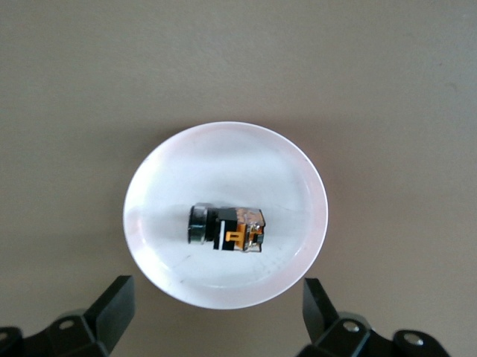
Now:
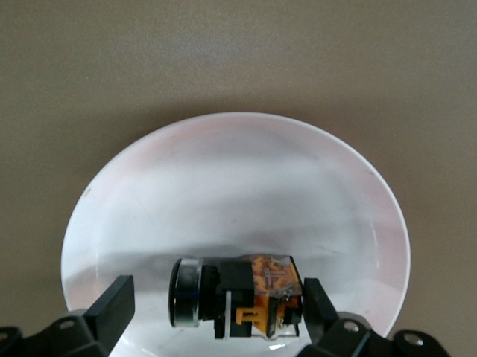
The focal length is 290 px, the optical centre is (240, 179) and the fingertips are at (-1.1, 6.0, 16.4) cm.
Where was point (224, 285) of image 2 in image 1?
[220, 218]
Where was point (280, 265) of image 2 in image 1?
[253, 213]
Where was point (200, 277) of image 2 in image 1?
[206, 216]
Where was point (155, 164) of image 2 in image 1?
[183, 149]
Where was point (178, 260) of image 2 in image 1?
[192, 206]
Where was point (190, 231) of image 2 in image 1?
[200, 190]
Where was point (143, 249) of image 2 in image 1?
[171, 200]
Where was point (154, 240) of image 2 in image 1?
[178, 195]
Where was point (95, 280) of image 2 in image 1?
[139, 217]
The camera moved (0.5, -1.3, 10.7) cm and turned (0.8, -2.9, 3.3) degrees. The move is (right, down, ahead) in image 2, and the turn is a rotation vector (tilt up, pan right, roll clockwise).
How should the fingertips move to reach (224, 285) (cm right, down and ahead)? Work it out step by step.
Match in image 1: (220, 218)
Lens distortion: small
Without the rotation = (220, 218) rotated by (-0.8, 2.9, -3.3) degrees = (237, 223)
Disparity in y = 223 - 285 = -62 px
Pixels from centre = 223 - 179 = 44 px
Depth = (focal length × move down - pixels from centre × move ahead) / disparity = (290 × (-1.3) - 44 × 10.7) / (-62) = (-377 - 470.8) / (-62) = -847.8 / (-62) = 13.7 cm
Right of the camera = (x - centre x) × depth / focal length = (224 - 240) × 13.7 / 290 = -0.8 cm
Down from the camera = (y - centre y) × depth / focal length = (285 - 179) × 13.7 / 290 = 5.0 cm
From the fingertips = (right, down, depth) - fingertips = (-0.8, 5.0, 13.7) - (-1.1, 6.0, 16.4) = (0.3, -1.0, -2.7) cm
Between the fingers? maybe
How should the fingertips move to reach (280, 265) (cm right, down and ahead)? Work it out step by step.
Match in image 1: (253, 213)
Lens distortion: small
Without the rotation = (253, 213) rotated by (-0.8, 2.9, -3.3) degrees = (270, 216)
Disparity in y = 216 - 265 = -49 px
Pixels from centre = 216 - 179 = 37 px
Depth = (focal length × move down - pixels from centre × move ahead) / disparity = (290 × (-1.3) - 37 × 10.7) / (-49) = (-377 - 395.9) / (-49) = -772.9 / (-49) = 15.8 cm
Right of the camera = (x - centre x) × depth / focal length = (280 - 240) × 15.8 / 290 = 2.2 cm
Down from the camera = (y - centre y) × depth / focal length = (265 - 179) × 15.8 / 290 = 4.7 cm
From the fingertips = (right, down, depth) - fingertips = (2.2, 4.7, 15.8) - (-1.1, 6.0, 16.4) = (3.3, -1.3, -0.6) cm
Between the fingers? maybe
